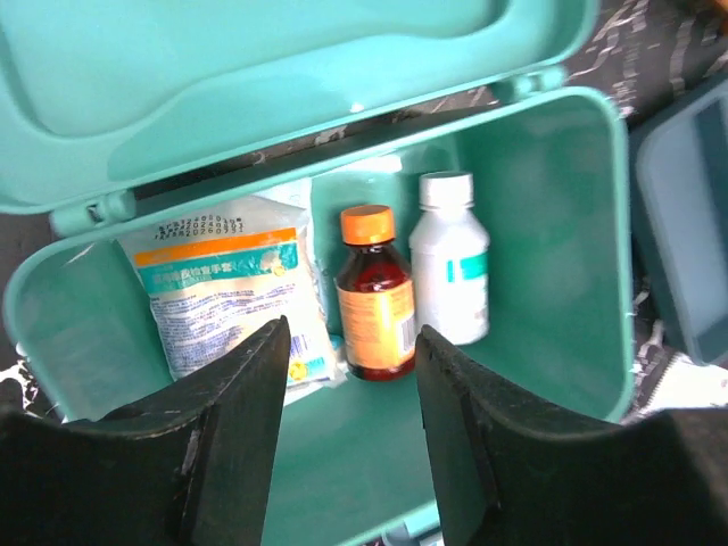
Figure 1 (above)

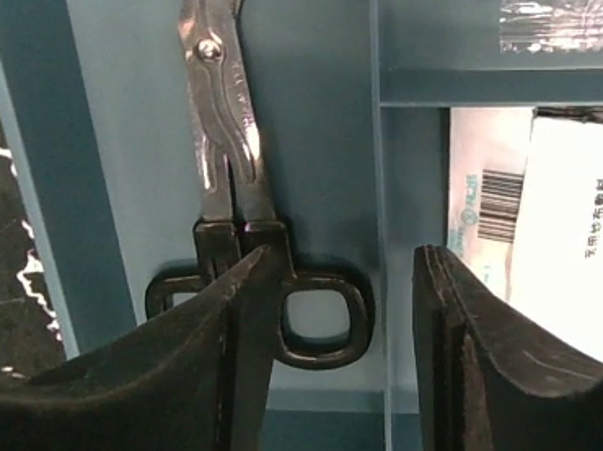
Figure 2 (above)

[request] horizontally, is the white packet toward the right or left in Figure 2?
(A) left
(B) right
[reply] B
